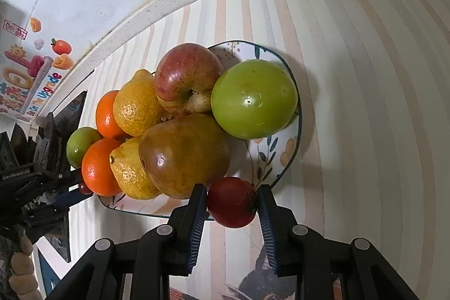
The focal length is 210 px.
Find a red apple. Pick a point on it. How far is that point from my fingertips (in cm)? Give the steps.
Where the fingertips would meet: at (232, 194), depth ≈ 12.9 cm
Red apple: at (187, 76), depth ≈ 14.9 cm
Forward = object depth - fingertip depth = 14.9 - 12.9 = 2.0 cm
Right of the fingertips ≈ -3.3 cm
Down from the fingertips ≈ -8.1 cm
Straight-line distance = √(forward² + right² + down²) = √(2.0² + (-3.3)² + (-8.1)²) = 9.0 cm
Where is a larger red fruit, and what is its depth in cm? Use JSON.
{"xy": [232, 202], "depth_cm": 11.0}
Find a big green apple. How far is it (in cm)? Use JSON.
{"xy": [254, 98], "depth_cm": 11.8}
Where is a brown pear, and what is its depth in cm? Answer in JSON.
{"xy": [185, 154], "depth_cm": 12.7}
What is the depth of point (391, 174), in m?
0.120
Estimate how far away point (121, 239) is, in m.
0.227
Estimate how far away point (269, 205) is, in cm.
9.6
